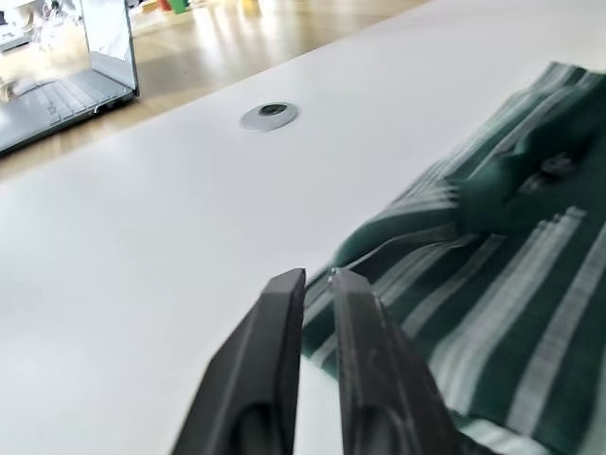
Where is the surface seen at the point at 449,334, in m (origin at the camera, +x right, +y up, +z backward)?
(0.056, -0.035, -0.116)

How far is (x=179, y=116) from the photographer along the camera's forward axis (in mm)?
333

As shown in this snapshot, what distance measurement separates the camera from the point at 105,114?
1.271 feet

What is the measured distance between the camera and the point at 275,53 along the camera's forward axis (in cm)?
45.1

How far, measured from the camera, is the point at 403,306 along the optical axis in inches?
5.04

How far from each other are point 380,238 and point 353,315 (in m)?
0.090

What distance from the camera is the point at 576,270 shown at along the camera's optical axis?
0.415 ft

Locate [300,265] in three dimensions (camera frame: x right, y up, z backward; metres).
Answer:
(-0.005, -0.011, -0.161)

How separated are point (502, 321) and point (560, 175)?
0.365ft

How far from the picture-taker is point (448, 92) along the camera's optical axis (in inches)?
10.58

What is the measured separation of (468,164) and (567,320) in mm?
109

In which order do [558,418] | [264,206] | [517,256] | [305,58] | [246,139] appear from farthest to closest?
[305,58] → [246,139] → [264,206] → [517,256] → [558,418]

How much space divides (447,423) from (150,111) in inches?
17.54

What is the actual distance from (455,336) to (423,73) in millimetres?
298

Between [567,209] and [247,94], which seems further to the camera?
[247,94]

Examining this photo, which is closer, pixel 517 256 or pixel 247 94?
pixel 517 256

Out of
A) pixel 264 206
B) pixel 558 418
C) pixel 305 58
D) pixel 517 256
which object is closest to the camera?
pixel 558 418

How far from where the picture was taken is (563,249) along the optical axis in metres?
0.134

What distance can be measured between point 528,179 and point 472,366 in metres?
0.123

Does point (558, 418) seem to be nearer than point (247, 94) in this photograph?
Yes

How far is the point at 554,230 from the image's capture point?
142 mm

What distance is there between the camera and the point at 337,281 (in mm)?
83

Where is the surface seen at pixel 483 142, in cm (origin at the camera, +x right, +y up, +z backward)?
(12.1, 7.3, -20.0)
